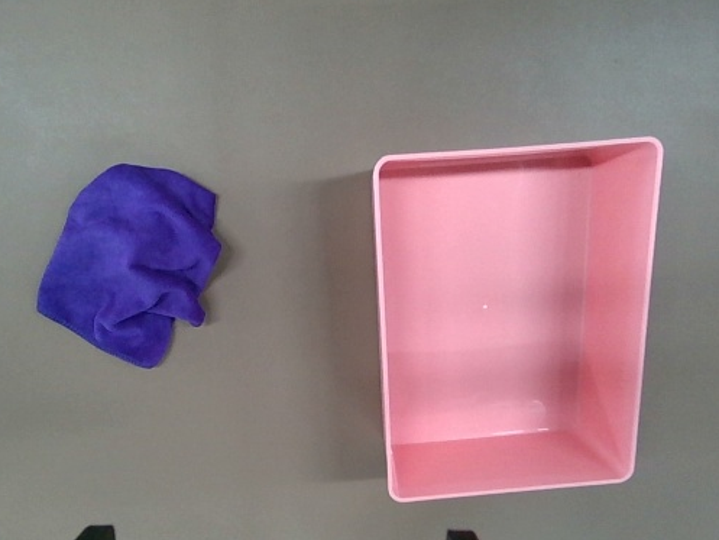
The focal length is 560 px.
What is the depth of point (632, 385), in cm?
52.7
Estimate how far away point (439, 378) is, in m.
0.613
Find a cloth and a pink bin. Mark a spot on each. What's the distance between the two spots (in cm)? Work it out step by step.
Cloth: pixel (138, 248), depth ≈ 53.2 cm
Pink bin: pixel (517, 251), depth ≈ 57.8 cm
Offset across the image ≈ 37.7 cm
Depth offset = 57.8 − 53.2 = 4.6 cm
Total distance = √(offset across the image² + depth offset²) = √(37.7² + 4.6²) = 38.0 cm
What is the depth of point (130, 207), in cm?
52.7
